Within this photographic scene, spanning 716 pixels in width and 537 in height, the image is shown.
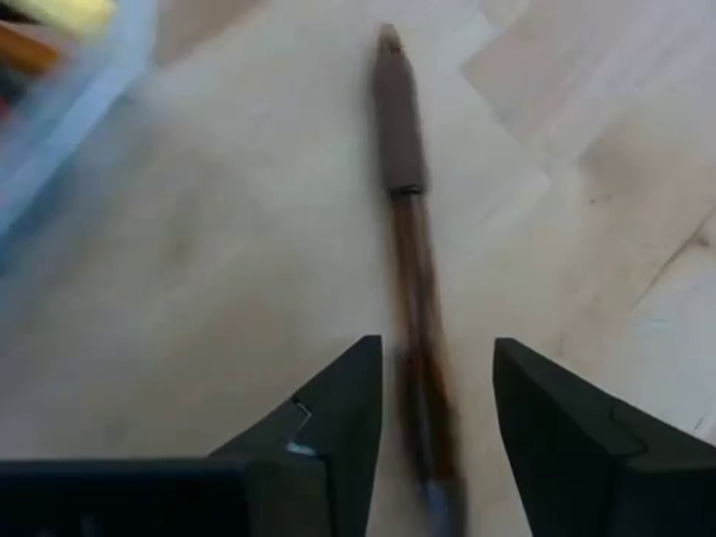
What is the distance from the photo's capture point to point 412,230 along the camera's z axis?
0.124 meters

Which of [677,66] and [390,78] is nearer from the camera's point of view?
[390,78]

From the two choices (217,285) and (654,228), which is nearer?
(217,285)

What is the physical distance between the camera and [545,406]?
75 mm

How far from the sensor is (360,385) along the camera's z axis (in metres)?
0.080

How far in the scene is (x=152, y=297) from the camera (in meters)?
0.111

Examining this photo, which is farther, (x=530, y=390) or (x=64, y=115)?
(x=64, y=115)

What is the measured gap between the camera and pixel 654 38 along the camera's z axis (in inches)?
6.00

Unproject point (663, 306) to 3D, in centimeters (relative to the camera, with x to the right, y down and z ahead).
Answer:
(9.4, 1.2, 14.0)

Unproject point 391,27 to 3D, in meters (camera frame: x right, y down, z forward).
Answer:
(0.009, -0.066, 0.132)

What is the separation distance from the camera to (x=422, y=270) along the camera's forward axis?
0.404 feet

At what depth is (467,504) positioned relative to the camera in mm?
120

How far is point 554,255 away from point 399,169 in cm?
5.1

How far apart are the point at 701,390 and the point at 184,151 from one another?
0.162 meters

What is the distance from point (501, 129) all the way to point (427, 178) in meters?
0.029

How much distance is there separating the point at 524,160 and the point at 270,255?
0.076m

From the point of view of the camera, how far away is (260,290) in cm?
11.6

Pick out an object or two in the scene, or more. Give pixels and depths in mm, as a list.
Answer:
- dark brown pen (406,196): 125 mm
